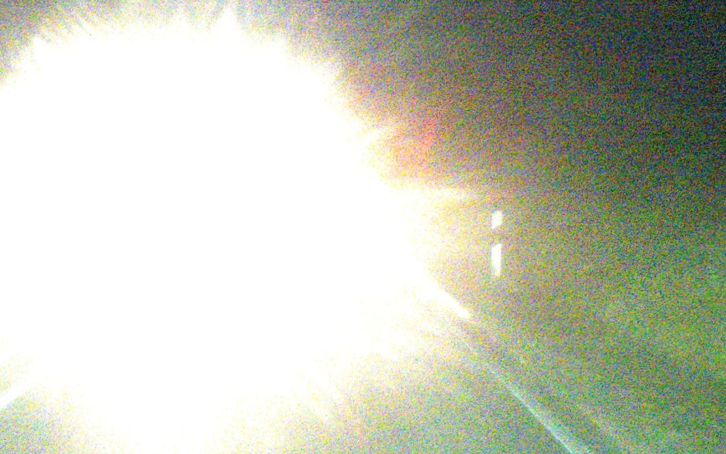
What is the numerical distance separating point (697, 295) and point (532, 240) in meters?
8.36

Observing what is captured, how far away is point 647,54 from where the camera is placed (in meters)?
40.9

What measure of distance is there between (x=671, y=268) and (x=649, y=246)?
10.6 feet

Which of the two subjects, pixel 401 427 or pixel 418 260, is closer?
pixel 401 427

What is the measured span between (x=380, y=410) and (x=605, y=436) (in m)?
1.80

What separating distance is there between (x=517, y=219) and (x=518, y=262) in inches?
22.3

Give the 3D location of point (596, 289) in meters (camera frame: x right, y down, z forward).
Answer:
(2.70, 0.72, 24.97)

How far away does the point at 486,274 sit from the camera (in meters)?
28.3

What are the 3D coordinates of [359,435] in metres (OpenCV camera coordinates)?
(-0.02, 1.22, 12.72)

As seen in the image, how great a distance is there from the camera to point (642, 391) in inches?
537

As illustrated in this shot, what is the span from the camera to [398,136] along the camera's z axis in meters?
33.7

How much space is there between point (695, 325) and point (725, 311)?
39.9 inches

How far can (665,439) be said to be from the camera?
1152cm

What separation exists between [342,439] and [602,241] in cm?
1774

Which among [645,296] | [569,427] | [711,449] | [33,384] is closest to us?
[711,449]

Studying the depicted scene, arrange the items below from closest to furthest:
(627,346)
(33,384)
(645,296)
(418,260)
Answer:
1. (33,384)
2. (627,346)
3. (645,296)
4. (418,260)

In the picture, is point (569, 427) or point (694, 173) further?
point (694, 173)

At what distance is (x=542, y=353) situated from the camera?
17284mm

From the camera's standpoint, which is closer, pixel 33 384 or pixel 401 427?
pixel 401 427

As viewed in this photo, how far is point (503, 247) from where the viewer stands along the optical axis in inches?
1120

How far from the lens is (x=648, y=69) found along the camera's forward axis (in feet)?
138

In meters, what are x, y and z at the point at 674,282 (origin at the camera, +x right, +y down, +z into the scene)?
(3.11, 0.55, 21.68)

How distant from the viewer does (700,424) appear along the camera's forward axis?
12116 mm
